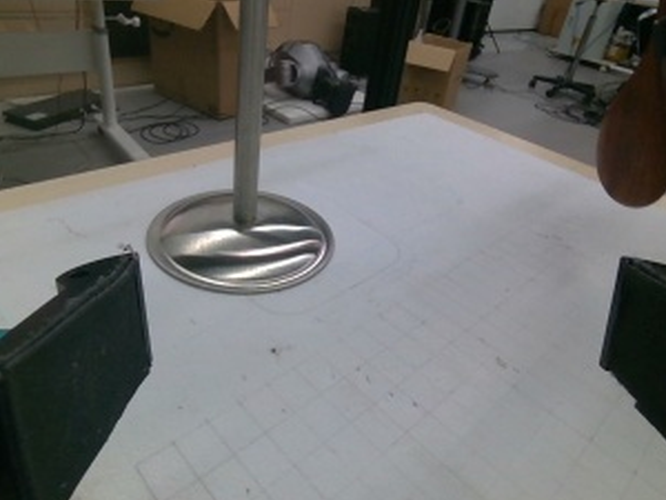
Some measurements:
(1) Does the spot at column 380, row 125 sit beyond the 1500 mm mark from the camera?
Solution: nope
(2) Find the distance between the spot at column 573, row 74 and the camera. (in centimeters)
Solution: 384.0 cm
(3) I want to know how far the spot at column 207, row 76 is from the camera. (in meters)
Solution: 2.138 m
